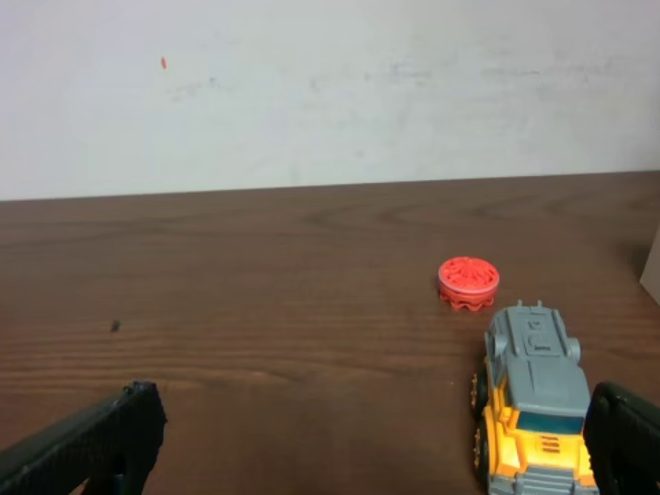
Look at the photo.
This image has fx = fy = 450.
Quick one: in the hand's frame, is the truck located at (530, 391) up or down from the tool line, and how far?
9.1 centimetres down.
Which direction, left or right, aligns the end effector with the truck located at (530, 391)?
Right.
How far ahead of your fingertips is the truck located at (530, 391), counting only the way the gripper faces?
Roughly 9.8 centimetres.
